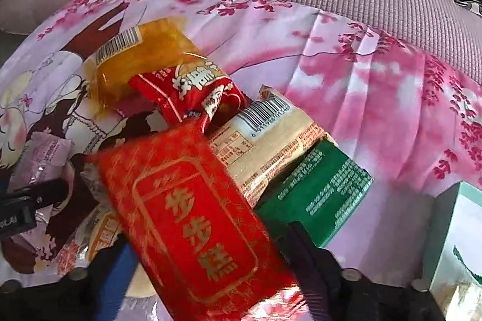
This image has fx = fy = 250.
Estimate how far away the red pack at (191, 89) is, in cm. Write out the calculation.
Real size ~ 4.7 cm
Endpoints: (163, 117), (216, 65)
Size in pixels = sqrt((216 - 163)**2 + (117 - 65)**2) = 74 px
Depth = focal length * real size / size in pixels = 250 * 4.7 / 74 = 15.9 cm
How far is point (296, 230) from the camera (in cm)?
9.9
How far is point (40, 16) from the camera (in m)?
0.632
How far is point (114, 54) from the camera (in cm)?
18.6
